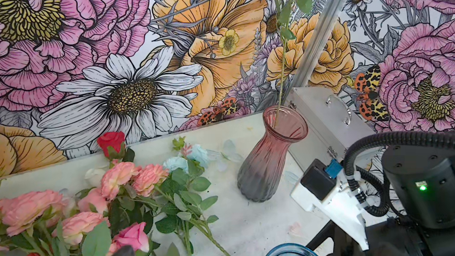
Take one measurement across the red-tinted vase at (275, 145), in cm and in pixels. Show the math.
Physical size ≈ 22.7 cm
Opposite edges: (252, 201), (291, 109)
Size in pixels = √((291 − 252)² + (201 − 109)²) = 100 px
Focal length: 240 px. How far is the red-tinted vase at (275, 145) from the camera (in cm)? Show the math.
Depth = focal length × physical size / size in pixels = 240 × 22.7 / 100 = 54.5 cm
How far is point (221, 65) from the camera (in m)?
0.65
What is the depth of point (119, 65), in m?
0.49
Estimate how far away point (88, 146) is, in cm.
56.1
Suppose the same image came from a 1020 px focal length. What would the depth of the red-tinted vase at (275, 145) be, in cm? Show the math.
Depth = focal length × physical size / size in pixels = 1020 × 22.7 / 100 = 231.5 cm
